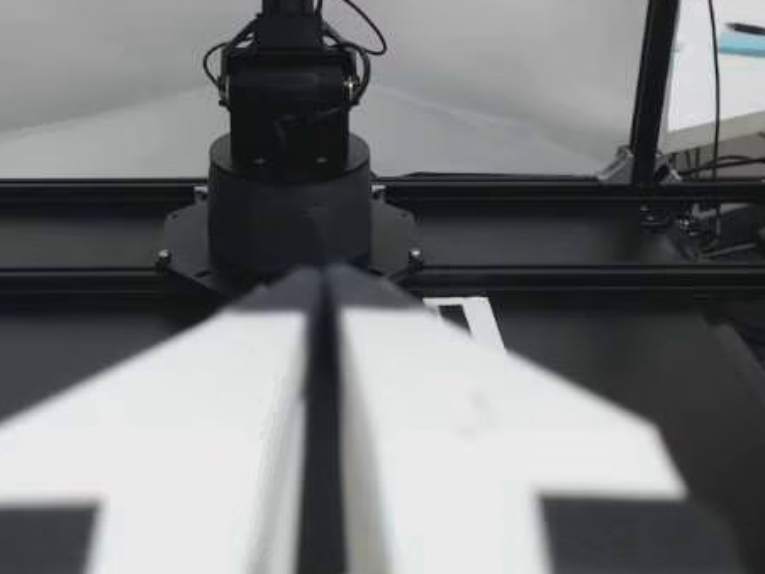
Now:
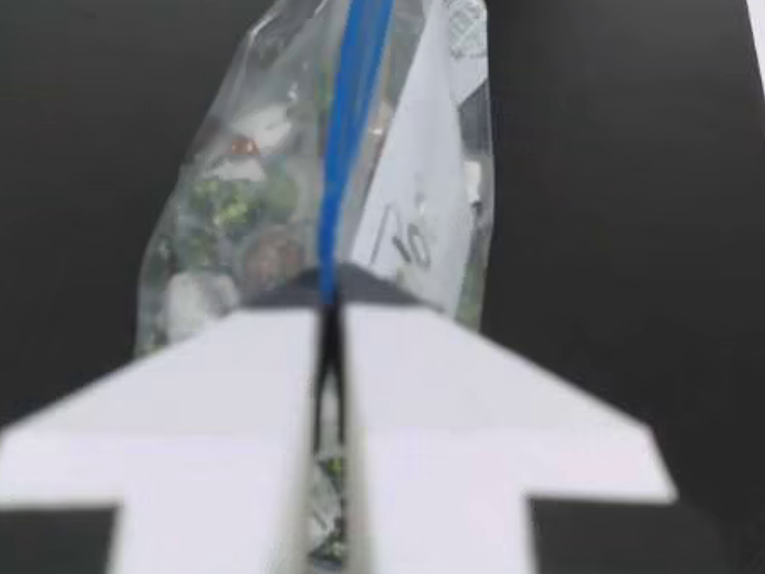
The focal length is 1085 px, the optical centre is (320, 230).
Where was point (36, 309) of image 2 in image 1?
out of view
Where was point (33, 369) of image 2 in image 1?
out of view
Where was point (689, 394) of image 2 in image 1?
out of view
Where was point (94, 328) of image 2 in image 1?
out of view
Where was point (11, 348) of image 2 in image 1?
out of view
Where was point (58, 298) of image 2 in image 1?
out of view
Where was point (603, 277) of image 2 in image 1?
out of view
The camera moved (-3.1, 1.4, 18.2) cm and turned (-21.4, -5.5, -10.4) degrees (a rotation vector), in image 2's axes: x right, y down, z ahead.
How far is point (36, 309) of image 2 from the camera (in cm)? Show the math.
In image 1: out of view, so can't triangulate
Depth ≈ 29.6 cm
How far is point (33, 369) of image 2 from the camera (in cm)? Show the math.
In image 1: out of view, so can't triangulate
Depth ≈ 28.3 cm
